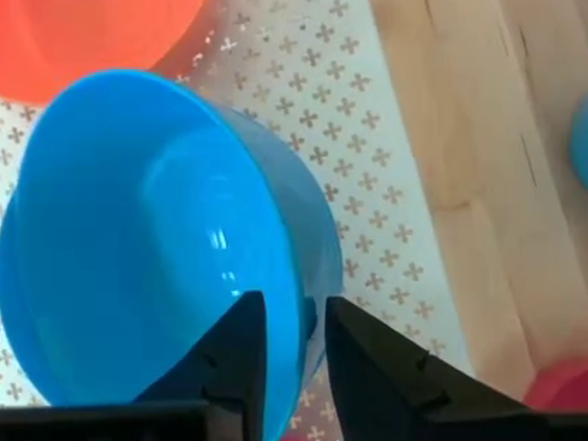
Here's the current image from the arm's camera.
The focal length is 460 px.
Question: How far must the end effector travel sideways and vertically to aim directly at the orange bowl located at (57, 27) in inches?
Answer: 3.9 inches to the left and 2.9 inches up, then it's aligned.

Question: How far is the orange bowl located at (57, 27) in front of your fingers, counting only the direction they point in inches?
Answer: The orange bowl located at (57, 27): 4.7 inches.

